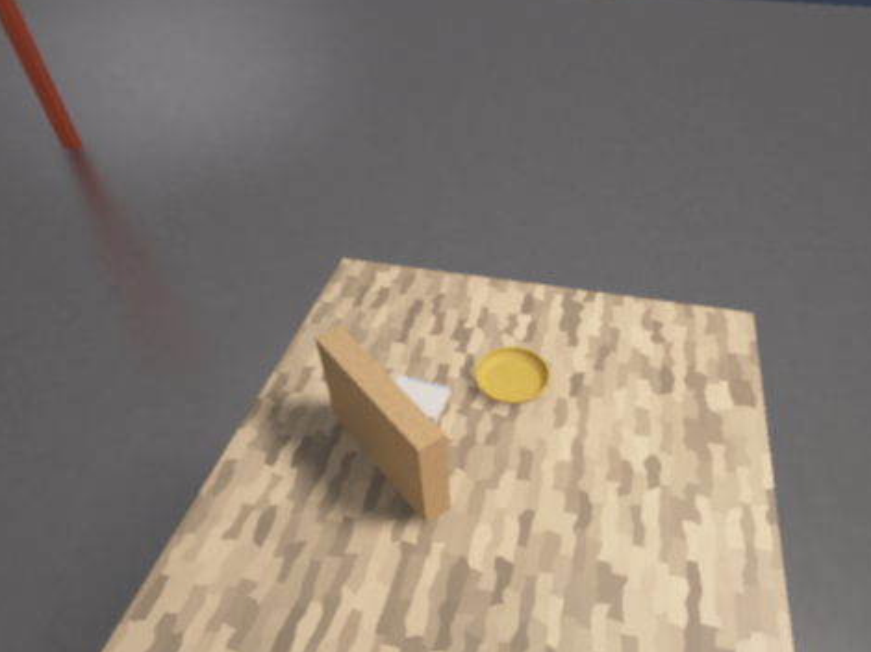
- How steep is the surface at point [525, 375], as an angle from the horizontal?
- About 1°.
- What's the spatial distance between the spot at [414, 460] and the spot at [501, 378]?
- About 9.0 in.
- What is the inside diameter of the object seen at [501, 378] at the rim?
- About 3.3 in.
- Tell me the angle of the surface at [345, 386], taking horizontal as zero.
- About 89°.
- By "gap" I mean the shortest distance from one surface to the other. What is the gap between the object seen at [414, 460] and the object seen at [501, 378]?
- About 4.7 in.
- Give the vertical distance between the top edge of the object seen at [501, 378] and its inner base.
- About 0.5 in.
